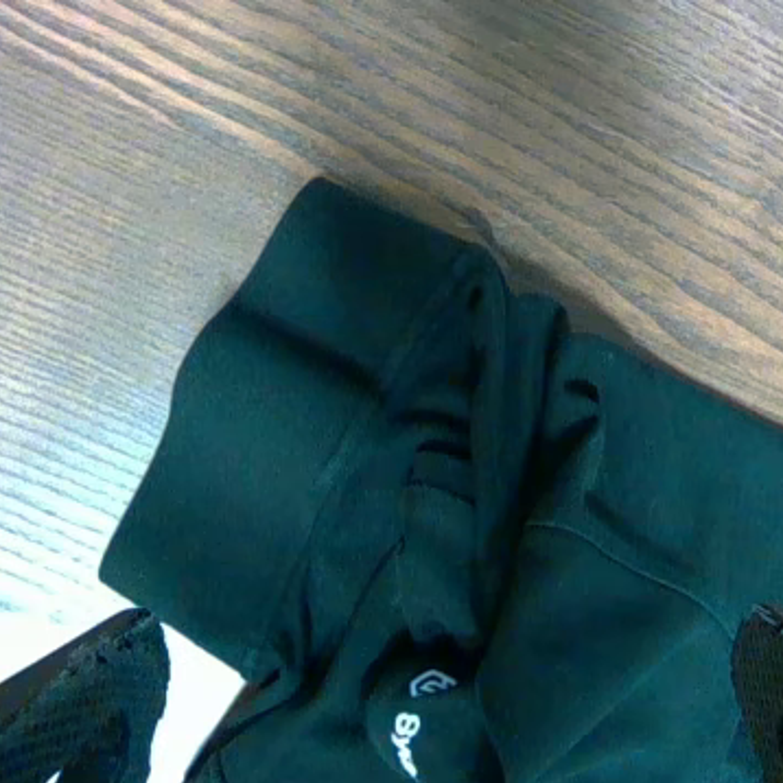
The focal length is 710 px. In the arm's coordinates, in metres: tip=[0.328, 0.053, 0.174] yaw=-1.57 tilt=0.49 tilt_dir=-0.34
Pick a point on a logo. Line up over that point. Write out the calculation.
Logo: pixel (431, 681)
Where the gripper would land: (369, 489)
Offset right in the picture ≈ 0.023 m
Offset up in the picture ≈ -0.070 m
Picture right, in the arm's axes = (cos(yaw), sin(yaw)) = (cos(-1.57), sin(-1.57)) = (0.001, -1.000)
Picture up, in the arm's axes = (-sin(yaw), cos(yaw)) = (1.000, 0.001)
Move = offset right × picture right + offset up × picture up = 0.023 × (0.001, -1.000) + (-0.070) × (1.000, 0.001) = (-0.070, -0.023) m
Goal = tip + move = (0.328, 0.053) + (-0.070, -0.023) = (0.258, 0.030) m
Length of the move = √((-0.070)² + (-0.023)²) = 0.074 m
Lined up already (within 0.02 m)? 0.074 ≥ 0.02, so no
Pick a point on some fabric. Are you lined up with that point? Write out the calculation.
Fabric: pixel (451, 495)
Where the gripper would land: (369, 489)
Offset right in the picture ≈ 0.029 m
Offset up in the picture ≈ -0.002 m
Picture right, in the arm's axes = (cos(yaw), sin(yaw)) = (cos(-1.57), sin(-1.57)) = (0.001, -1.000)
Picture up, in the arm's axes = (-sin(yaw), cos(yaw)) = (1.000, 0.001)
Move = offset right × picture right + offset up × picture up = 0.029 × (0.001, -1.000) + (-0.002) × (1.000, 0.001) = (-0.002, -0.029) m
Goal = tip + move = (0.328, 0.053) + (-0.002, -0.029) = (0.326, 0.024) m
Length of the move = √((-0.002)² + (-0.029)²) = 0.029 m
Lined up (within 0.02 m)? 0.029 ≥ 0.02, so no
